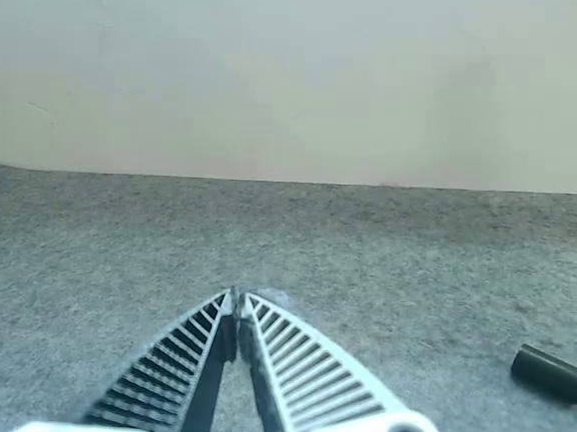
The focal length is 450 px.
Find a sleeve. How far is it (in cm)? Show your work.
Position in the image: (544, 373)
Opposite edges: (540, 391), (555, 358)
Apparent span = √((555 - 540)² + (391 - 358)²) = 36 px
Actual span ≈ 2.1 cm
Depth = focal length · actual span / apparent span = 450 · 2.1 / 36 = 26.2 cm
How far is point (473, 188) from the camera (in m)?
0.449
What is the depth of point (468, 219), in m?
0.402
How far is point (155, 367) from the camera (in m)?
0.097
